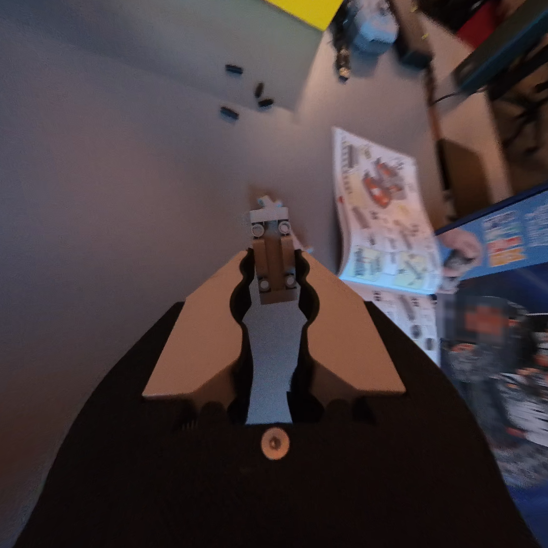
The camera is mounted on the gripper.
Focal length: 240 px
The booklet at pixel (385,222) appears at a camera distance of 10 in.
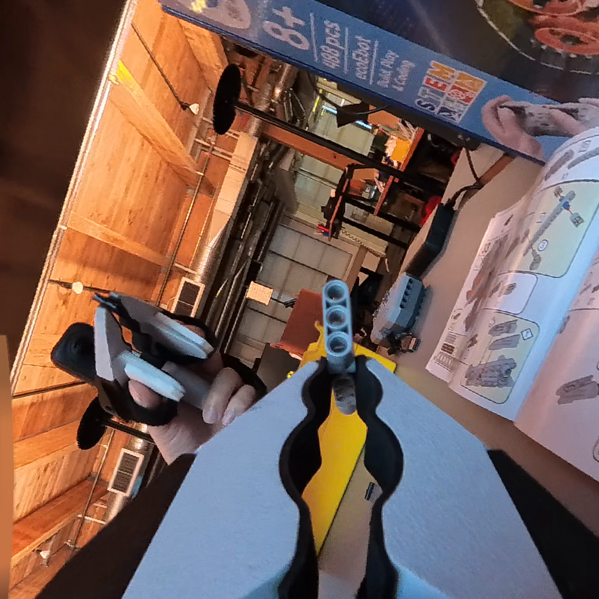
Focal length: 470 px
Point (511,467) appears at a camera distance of 3 in.
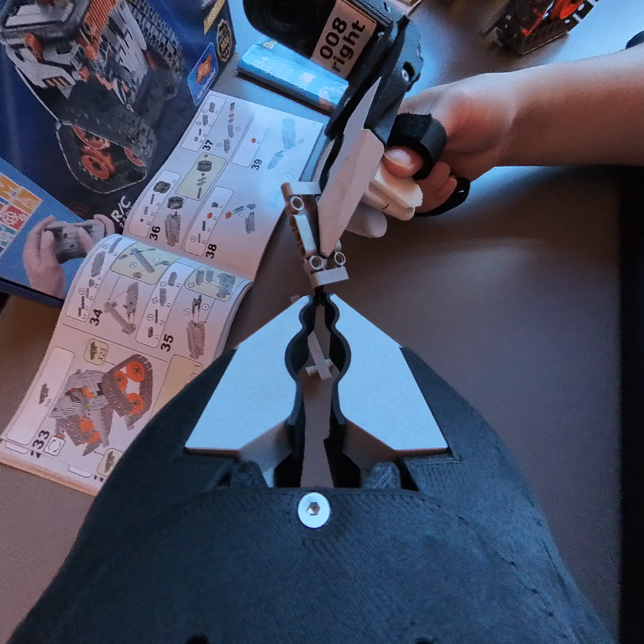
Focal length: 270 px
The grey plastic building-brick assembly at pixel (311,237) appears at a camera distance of 6 in.
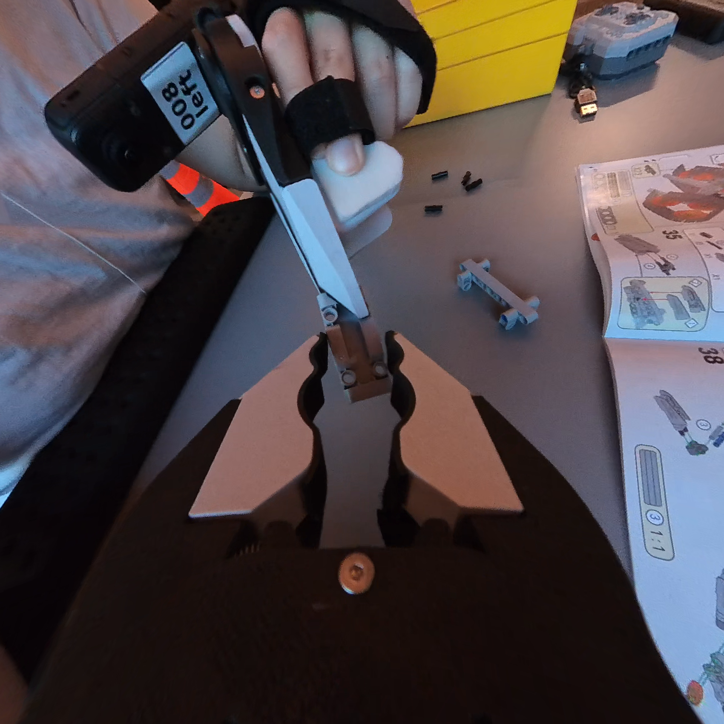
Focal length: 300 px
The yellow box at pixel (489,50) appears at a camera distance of 12 in.
